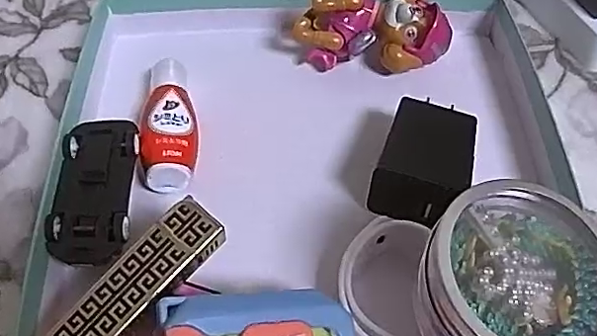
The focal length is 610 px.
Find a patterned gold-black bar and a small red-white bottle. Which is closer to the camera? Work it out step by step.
Patterned gold-black bar: at (130, 293), depth ≈ 21.9 cm
Small red-white bottle: at (170, 139), depth ≈ 27.3 cm
Depths: 21.9 < 27.3
Answer: patterned gold-black bar
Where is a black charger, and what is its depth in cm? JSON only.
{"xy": [422, 159], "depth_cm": 24.8}
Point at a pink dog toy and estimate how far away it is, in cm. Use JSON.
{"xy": [368, 26], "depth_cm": 29.7}
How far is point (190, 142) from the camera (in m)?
0.277
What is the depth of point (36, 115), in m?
0.320
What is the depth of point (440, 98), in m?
0.304
